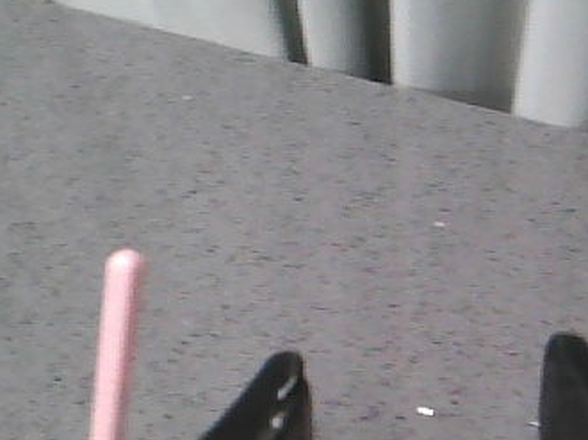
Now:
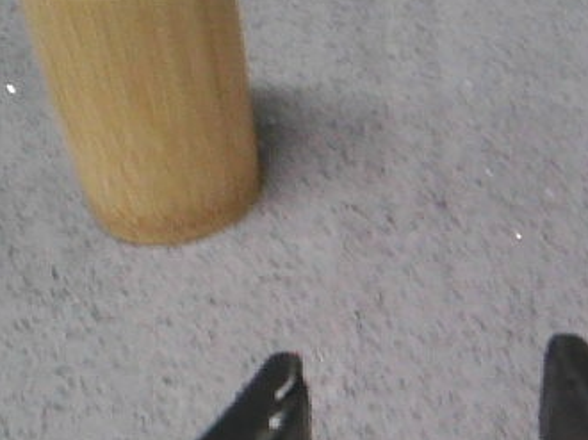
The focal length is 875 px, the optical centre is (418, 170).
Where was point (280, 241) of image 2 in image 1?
out of view
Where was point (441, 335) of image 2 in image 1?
out of view
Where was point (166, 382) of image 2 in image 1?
out of view
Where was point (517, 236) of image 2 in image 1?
out of view
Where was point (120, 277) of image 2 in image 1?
out of view
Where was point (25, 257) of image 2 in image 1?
out of view
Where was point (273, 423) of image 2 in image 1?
on the gripper
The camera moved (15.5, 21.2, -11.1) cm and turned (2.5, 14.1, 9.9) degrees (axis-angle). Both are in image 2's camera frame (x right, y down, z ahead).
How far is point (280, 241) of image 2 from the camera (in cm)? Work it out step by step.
In image 1: out of view, so can't triangulate
Depth ≈ 38.6 cm
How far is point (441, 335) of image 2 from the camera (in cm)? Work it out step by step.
In image 1: out of view, so can't triangulate
Depth ≈ 35.1 cm
